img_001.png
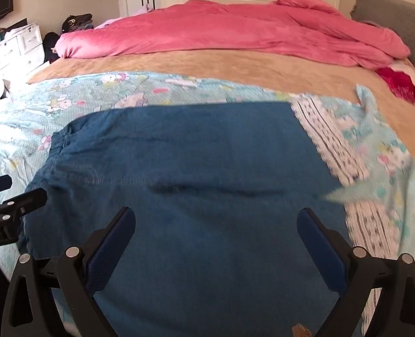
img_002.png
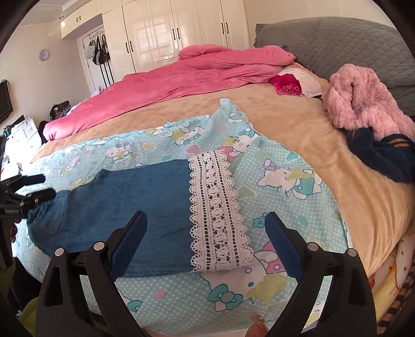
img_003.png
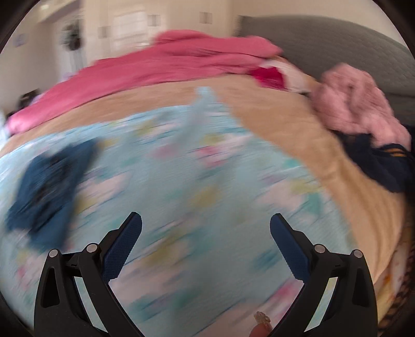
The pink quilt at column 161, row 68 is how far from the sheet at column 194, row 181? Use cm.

68.3 cm

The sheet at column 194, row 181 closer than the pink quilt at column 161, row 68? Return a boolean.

true

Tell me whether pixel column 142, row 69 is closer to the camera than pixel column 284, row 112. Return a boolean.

false

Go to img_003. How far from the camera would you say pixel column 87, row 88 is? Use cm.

49.6 cm

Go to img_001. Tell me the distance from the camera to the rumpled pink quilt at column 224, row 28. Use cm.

61.0 cm

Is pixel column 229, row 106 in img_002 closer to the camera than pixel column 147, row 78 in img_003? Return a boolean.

true

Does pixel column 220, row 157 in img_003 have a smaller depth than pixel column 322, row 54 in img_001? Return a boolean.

true

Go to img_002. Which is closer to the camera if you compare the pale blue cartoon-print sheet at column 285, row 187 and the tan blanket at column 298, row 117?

the pale blue cartoon-print sheet

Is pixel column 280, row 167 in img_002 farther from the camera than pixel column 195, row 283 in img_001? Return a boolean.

true

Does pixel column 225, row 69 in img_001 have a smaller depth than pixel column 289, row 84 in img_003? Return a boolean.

true

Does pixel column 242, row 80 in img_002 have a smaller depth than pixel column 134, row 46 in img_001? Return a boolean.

false

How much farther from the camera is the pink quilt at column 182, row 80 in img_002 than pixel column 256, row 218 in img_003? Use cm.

59.5 cm

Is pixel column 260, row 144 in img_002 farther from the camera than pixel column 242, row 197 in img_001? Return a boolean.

true

